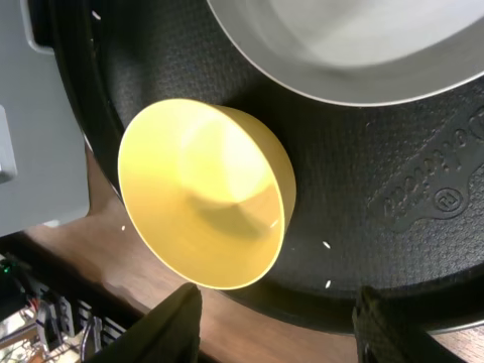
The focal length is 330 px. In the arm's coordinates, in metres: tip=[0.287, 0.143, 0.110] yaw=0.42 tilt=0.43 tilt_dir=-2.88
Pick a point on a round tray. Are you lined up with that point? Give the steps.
Round tray: pixel (447, 179)
Going straight down, the gripper lands at: (359, 175)
Gap right in the picture ≈ 0.046 m
Gap up in the picture ≈ 0.006 m
Picture right, in the arm's axes = (cos(yaw), sin(yaw)) = (cos(0.42), sin(0.42)) = (0.913, 0.408)
Picture up, in the arm's axes = (-sin(yaw), cos(yaw)) = (-0.408, 0.913)
Move = gap right × picture right + gap up × picture up = 0.046 × (0.913, 0.408) + 0.006 × (-0.408, 0.913) = (0.040, 0.024) m
Goal = tip + move = (0.287, 0.143) + (0.040, 0.024) = (0.327, 0.167) m
Distance to move = √(0.040² + 0.024²) = 0.047 m
Lined up (within 0.02 m)? 0.047 ≥ 0.02, so no
